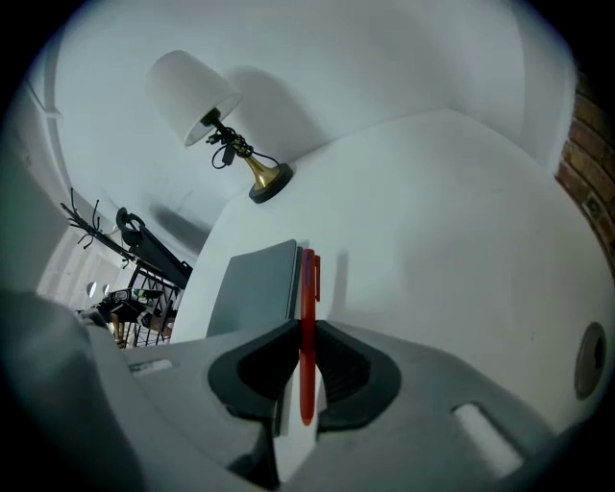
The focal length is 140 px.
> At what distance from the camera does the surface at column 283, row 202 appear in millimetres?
The surface at column 283, row 202 lies at roughly 294mm from the camera.
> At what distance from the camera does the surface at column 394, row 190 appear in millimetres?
The surface at column 394, row 190 lies at roughly 170mm from the camera.
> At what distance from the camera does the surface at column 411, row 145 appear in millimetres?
The surface at column 411, row 145 lies at roughly 196mm from the camera.
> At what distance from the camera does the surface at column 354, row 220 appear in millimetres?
The surface at column 354, row 220 lies at roughly 179mm from the camera.
